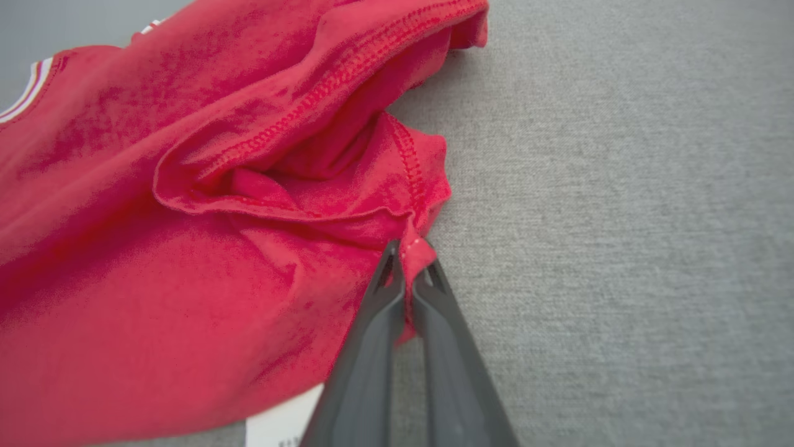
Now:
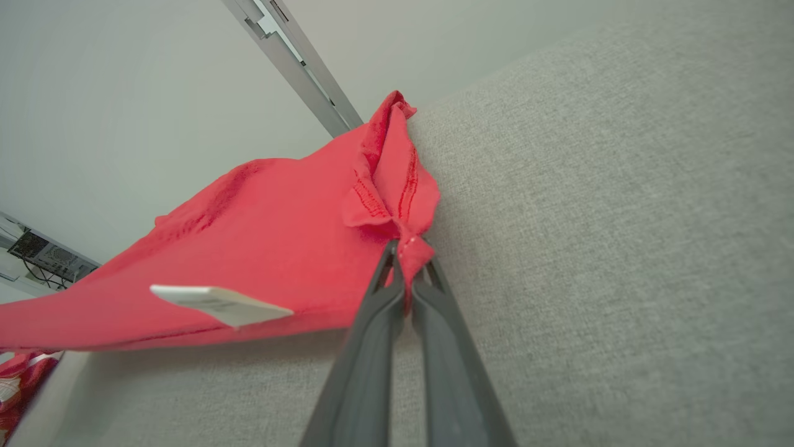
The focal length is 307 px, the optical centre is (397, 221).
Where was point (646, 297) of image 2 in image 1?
[628, 98]
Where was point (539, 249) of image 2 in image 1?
[548, 63]
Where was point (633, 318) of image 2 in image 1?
[617, 108]
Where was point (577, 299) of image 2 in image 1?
[575, 94]
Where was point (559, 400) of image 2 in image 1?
[551, 146]
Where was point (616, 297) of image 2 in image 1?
[606, 96]
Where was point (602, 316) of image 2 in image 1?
[593, 104]
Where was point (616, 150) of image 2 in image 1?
[622, 21]
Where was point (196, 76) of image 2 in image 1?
out of view
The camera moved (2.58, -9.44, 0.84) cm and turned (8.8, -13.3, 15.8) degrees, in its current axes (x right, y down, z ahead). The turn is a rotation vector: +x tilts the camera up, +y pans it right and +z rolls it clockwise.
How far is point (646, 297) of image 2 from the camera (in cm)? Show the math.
Match in image 1: (628, 98)
Lens distortion: small
Corrected for the turn = (628, 98) rotated by (-8.8, 13.3, -15.8) degrees = (694, 54)
Shift in y = 54 - 297 = -243 px
Pixels from centre = 54 - 221 = -167 px
Depth = (focal length · move down - pixels from centre · move ahead) / shift = (307 · (-9.44) - (-167) · 0.84) / (-243) = (-2898.08 - (-140.28)) / (-243) = -2757.8 / (-243) = 11.3 cm
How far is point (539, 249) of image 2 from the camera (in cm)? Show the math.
Match in image 1: (548, 63)
Lens distortion: small
Corrected for the turn = (548, 63) rotated by (-8.8, 13.3, -15.8) degrees = (583, 56)
Shift in y = 56 - 249 = -193 px
Pixels from centre = 56 - 221 = -165 px
Depth = (focal length · move down - pixels from centre · move ahead) / shift = (307 · (-9.44) - (-165) · 0.84) / (-193) = (-2898.08 - (-138.6)) / (-193) = -2759.48 / (-193) = 14.3 cm
